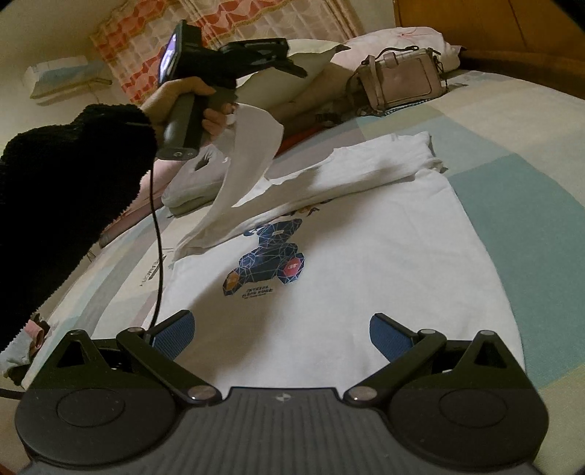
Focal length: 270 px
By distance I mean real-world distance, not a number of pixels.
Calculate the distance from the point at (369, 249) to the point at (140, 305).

15.2 in

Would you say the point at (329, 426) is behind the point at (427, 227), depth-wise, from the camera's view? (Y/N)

N

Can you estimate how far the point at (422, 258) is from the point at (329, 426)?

7.2 in

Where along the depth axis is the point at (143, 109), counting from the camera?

9.3 in

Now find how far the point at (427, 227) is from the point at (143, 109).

12.1 in

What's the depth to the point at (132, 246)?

32.6 in

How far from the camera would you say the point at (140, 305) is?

16.7 in

